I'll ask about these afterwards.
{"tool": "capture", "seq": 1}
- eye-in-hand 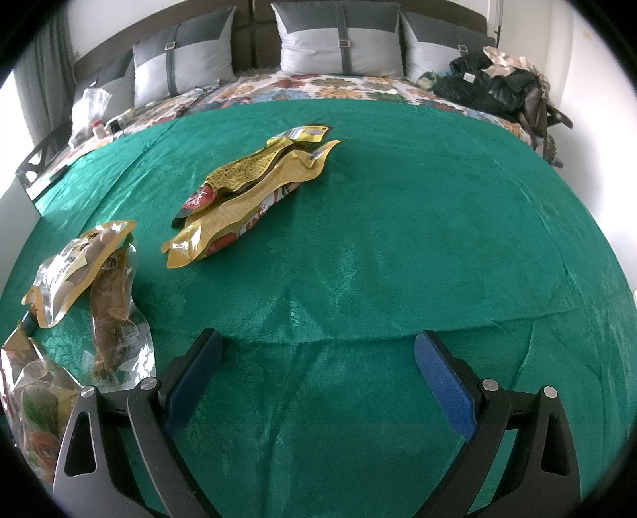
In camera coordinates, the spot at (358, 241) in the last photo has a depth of 15.0 cm.
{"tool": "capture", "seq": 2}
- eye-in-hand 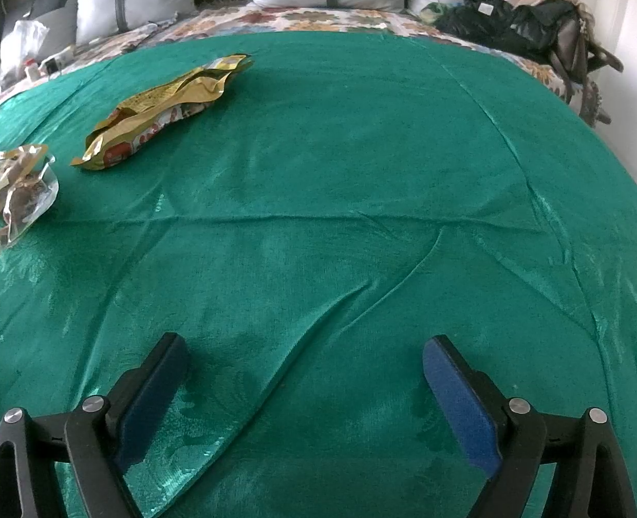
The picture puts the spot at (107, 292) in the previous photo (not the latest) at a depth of 9.9 cm.
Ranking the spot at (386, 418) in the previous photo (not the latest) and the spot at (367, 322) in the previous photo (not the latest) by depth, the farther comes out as the spot at (367, 322) in the previous photo (not the latest).
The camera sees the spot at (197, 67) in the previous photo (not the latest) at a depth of 72.7 cm.
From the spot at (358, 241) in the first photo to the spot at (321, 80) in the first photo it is 88.9 cm.
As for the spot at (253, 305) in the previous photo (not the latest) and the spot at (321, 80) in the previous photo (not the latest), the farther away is the spot at (321, 80) in the previous photo (not the latest).
